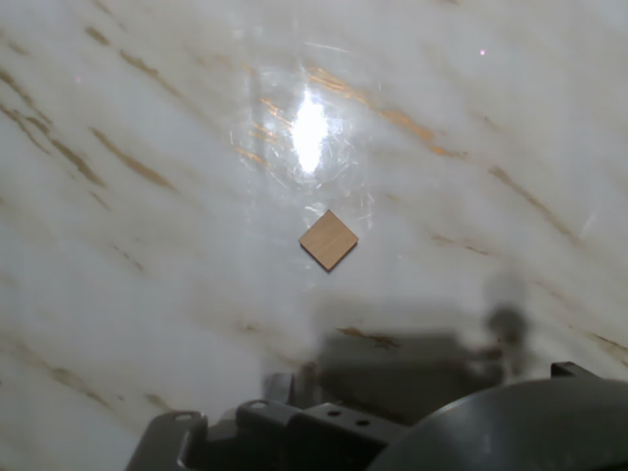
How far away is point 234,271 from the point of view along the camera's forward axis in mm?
430

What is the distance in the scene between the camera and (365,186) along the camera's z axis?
42.9 cm

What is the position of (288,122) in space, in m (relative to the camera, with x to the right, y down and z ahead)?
(-0.018, -0.082, 0.428)

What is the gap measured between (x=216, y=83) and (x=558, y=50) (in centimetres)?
24.6

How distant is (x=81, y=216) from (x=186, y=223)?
76 millimetres

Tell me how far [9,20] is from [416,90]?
0.296m

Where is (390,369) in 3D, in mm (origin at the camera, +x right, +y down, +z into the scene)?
(56, 98, 431)

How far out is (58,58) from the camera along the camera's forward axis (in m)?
0.427

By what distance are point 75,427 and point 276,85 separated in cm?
28.8

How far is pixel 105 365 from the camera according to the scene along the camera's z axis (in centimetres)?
43.2

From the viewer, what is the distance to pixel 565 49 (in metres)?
0.426

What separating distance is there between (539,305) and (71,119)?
364 millimetres

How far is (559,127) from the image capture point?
427 millimetres

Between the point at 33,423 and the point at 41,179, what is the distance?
0.177 metres

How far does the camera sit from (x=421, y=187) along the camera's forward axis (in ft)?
1.406

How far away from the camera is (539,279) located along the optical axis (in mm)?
430

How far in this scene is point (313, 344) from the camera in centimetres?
43.1

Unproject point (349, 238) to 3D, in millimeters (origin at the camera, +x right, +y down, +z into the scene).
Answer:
(26, 2, 419)
